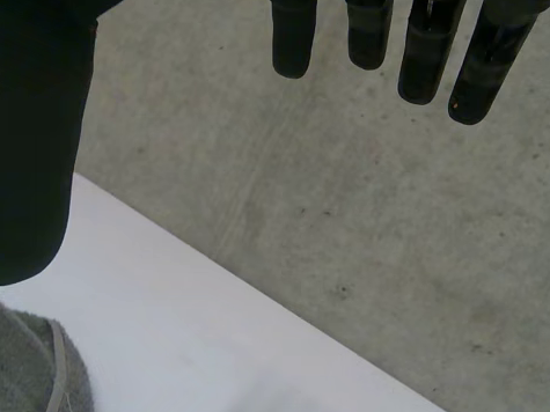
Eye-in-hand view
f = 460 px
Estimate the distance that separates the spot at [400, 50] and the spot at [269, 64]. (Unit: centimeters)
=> Approximately 19.3 centimeters.
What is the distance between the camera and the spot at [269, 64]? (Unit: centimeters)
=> Approximately 69.9 centimeters.
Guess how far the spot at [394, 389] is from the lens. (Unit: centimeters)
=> Approximately 64.3 centimeters.
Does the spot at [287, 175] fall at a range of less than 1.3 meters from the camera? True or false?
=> True.
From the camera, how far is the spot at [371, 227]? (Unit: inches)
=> Approximately 26.2 inches.
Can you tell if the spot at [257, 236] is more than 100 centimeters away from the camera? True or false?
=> False.
